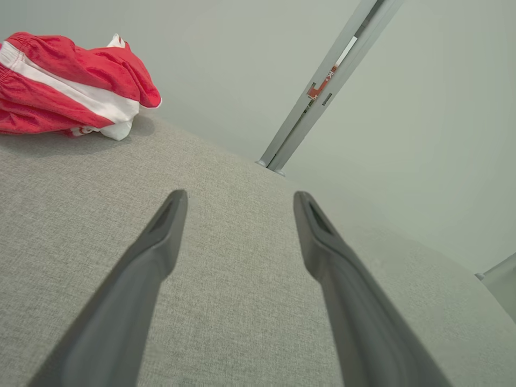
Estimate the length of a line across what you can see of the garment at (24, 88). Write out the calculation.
Physical size ≈ 8.9 cm
Opposite edges: (23, 133), (26, 33)
Size in the image = √((26 - 23)² + (133 - 33)²) = 100 px
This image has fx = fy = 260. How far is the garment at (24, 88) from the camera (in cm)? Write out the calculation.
Distance from the camera = focal length · physical size / size in the image = 260 · 8.9 / 100 = 23.1 cm
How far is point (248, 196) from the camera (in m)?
0.365
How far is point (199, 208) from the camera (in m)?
0.301
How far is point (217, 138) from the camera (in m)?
0.766
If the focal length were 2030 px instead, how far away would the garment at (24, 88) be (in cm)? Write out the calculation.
Distance from the camera = focal length · physical size / size in the image = 2030 · 8.9 / 100 = 180.7 cm
